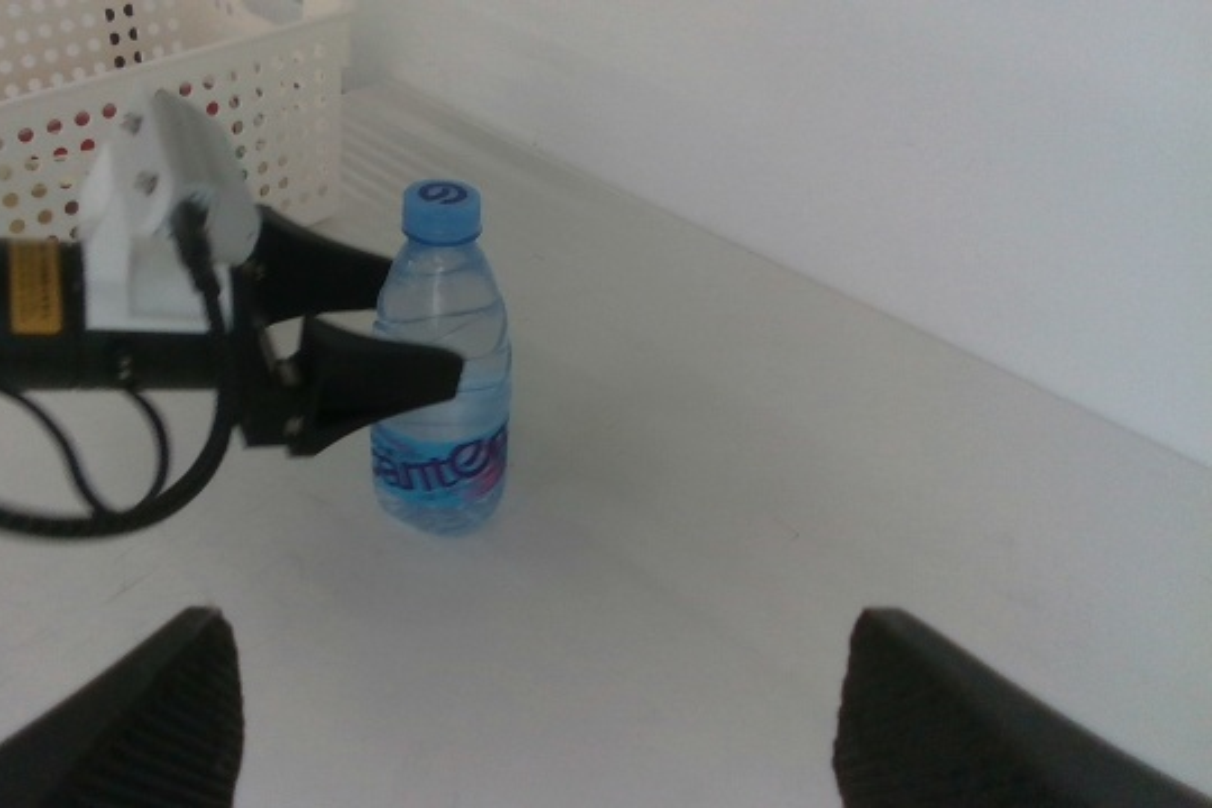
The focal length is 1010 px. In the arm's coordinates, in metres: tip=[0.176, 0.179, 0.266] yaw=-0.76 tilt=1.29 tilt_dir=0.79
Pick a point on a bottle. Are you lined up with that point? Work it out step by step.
Bottle: pixel (481, 340)
Going straight down, the gripper lands: below the picture
Error right in the picture ≈ -0.005 m
Error up in the picture ≈ 0.272 m
Picture right, in the arm's axes = (cos(yaw), sin(yaw)) = (cos(-0.76), sin(-0.76)) = (0.725, -0.689)
Picture up, in the arm's axes = (-sin(yaw), cos(yaw)) = (0.689, 0.725)
Move = error right × picture right + error up × picture up = -0.005 × (0.725, -0.689) + 0.272 × (0.689, 0.725) = (0.184, 0.201) m
Goal = tip + move = (0.176, 0.179) + (0.184, 0.201) = (0.360, 0.380) m
Distance to move = √(0.184² + 0.201²) = 0.273 m
Lined up (within 0.02 m)? 0.273 ≥ 0.02, so no
